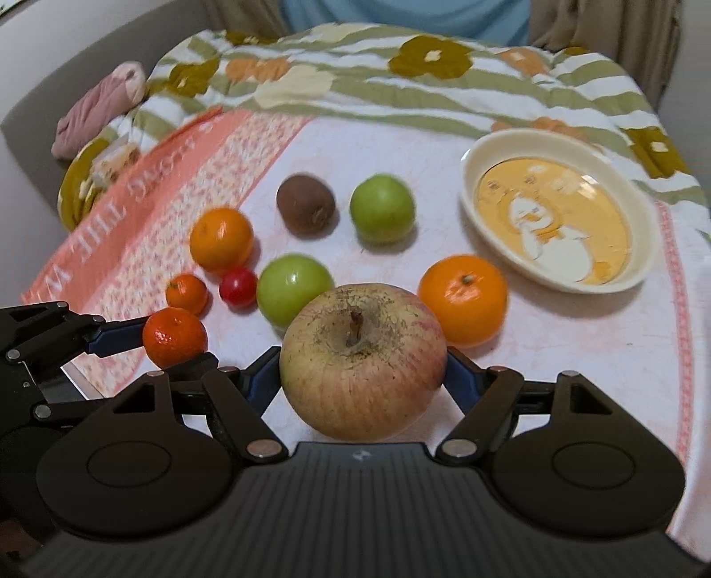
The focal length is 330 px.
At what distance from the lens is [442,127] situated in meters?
0.64

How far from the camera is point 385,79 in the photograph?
0.78m

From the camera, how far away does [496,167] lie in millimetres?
300

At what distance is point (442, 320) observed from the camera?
193mm

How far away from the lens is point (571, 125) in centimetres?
60.7

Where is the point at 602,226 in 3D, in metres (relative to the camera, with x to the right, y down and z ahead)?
(0.228, -0.046, 0.249)

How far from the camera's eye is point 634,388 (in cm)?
17.4

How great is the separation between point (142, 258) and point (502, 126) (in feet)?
2.34

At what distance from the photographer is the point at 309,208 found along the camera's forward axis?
0.871 ft

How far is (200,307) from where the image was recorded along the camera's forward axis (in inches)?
9.73

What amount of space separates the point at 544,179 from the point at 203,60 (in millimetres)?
1282

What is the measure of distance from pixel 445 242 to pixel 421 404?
0.18 metres

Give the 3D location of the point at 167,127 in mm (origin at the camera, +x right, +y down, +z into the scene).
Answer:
(-578, -443, 801)

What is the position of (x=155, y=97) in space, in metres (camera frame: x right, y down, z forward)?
(-0.666, -0.577, 0.808)

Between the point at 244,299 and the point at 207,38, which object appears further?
the point at 207,38

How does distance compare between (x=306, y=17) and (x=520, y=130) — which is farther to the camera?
(x=306, y=17)

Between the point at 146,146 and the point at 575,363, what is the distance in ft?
3.48

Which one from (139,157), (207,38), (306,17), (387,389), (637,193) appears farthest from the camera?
(306,17)

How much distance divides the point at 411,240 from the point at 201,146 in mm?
327

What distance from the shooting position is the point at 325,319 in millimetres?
121

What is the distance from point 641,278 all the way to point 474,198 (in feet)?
0.53

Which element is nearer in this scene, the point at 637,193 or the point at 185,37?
the point at 637,193

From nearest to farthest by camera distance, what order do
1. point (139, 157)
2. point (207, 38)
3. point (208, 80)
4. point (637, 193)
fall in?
point (637, 193), point (139, 157), point (208, 80), point (207, 38)
